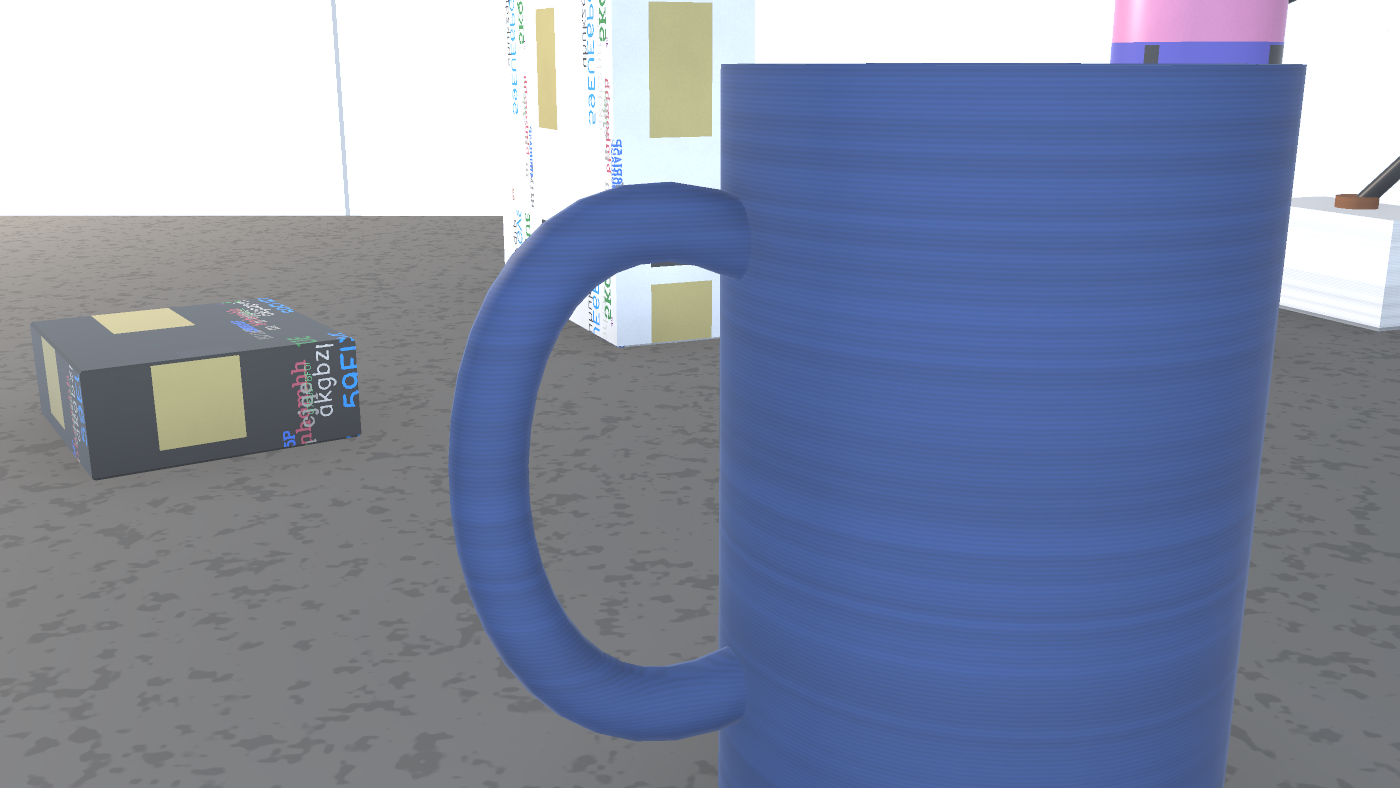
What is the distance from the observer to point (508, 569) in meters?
0.157

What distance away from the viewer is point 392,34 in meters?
3.321

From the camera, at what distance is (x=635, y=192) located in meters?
0.153

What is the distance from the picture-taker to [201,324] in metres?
0.396

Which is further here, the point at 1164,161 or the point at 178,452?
the point at 178,452

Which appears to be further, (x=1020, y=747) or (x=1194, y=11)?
(x=1194, y=11)

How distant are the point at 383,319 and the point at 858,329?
17.42 inches

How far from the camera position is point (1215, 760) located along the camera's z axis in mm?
165

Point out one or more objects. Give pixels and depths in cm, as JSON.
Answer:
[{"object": "box", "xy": [193, 384], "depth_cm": 35.3}]

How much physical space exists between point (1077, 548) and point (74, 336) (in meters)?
0.328

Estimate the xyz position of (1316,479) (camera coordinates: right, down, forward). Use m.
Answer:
(0.165, 0.023, 0.345)

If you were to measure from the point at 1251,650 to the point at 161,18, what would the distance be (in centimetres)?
348.0

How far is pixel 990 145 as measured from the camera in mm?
134

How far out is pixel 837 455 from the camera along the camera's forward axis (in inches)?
5.90

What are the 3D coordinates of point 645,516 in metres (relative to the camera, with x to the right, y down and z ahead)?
(-0.013, 0.030, 0.318)

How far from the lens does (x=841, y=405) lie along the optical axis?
14.8cm

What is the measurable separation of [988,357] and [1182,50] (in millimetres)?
364

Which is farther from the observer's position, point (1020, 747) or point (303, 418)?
point (303, 418)
